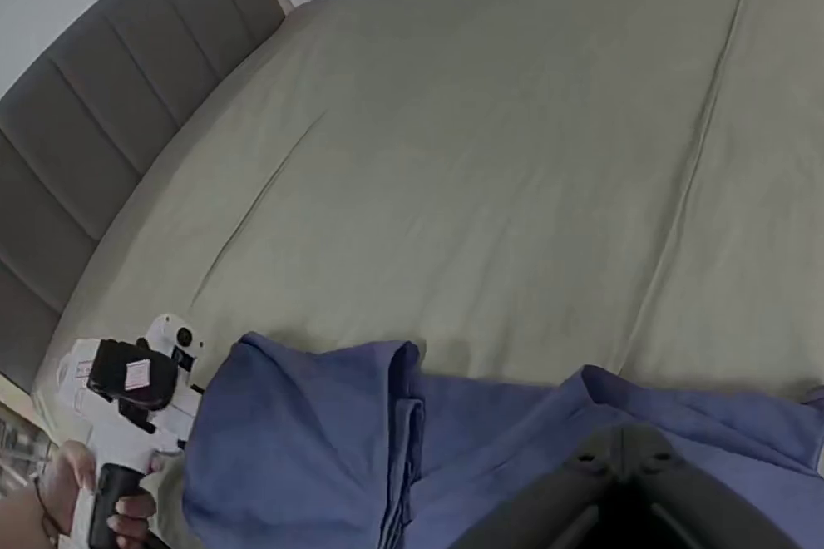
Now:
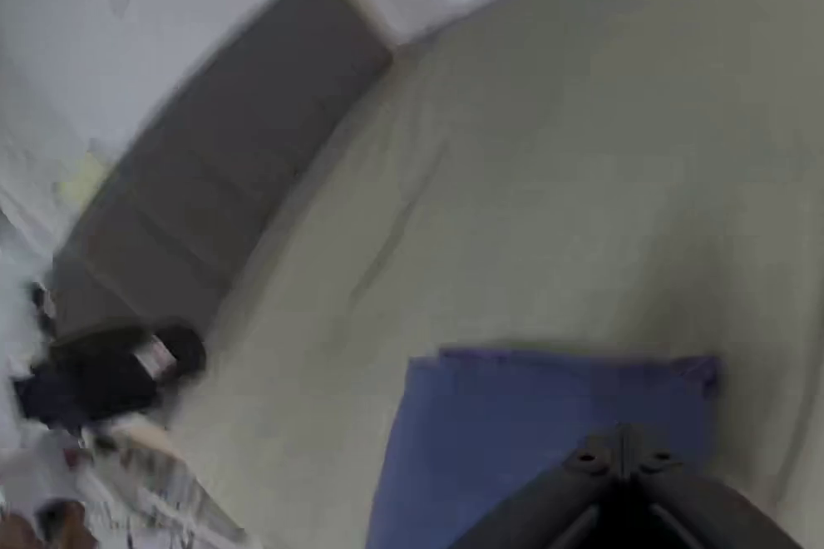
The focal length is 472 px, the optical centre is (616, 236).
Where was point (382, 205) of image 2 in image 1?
[249, 171]
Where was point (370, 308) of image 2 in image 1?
[226, 272]
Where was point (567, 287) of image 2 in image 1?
[407, 264]
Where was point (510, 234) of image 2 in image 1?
[362, 210]
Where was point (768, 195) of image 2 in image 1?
[601, 194]
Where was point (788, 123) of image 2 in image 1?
[633, 131]
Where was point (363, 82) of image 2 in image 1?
[251, 43]
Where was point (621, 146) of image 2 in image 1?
[476, 136]
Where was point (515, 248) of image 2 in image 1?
[365, 224]
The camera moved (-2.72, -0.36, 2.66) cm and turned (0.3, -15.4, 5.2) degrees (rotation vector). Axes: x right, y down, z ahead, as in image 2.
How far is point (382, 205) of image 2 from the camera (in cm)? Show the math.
In image 1: (249, 171)
Lens distortion: too large to triangulate
Depth: about 58.7 cm
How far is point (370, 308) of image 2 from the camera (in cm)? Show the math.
In image 1: (226, 272)
Lens distortion: too large to triangulate
Depth: about 45.7 cm
